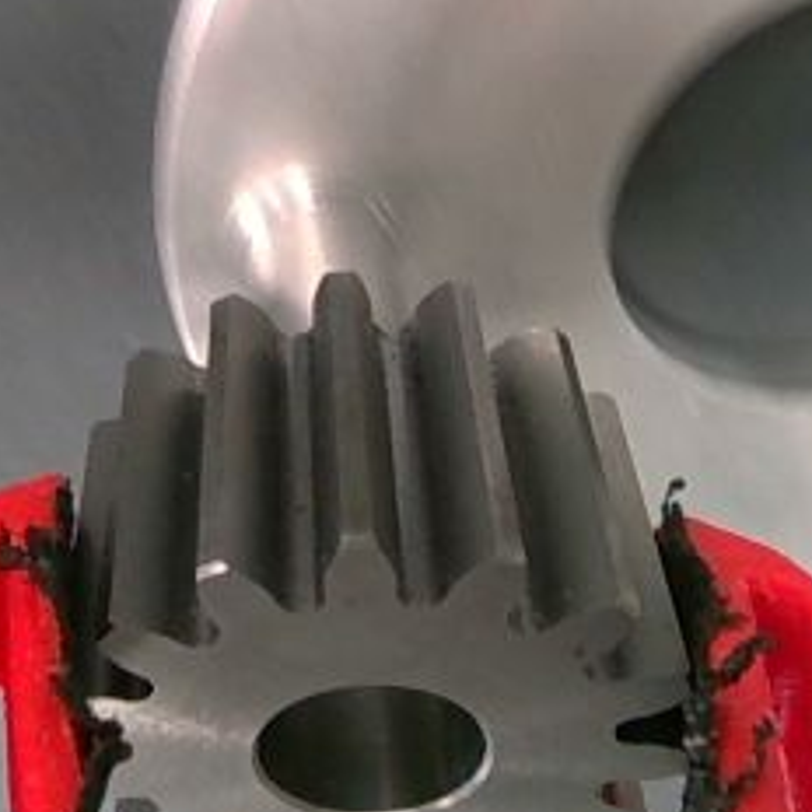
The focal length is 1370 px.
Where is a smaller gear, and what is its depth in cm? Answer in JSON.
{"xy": [379, 621], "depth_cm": 8.0}
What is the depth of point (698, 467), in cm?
15.4
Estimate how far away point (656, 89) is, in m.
0.128
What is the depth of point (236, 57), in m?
0.126
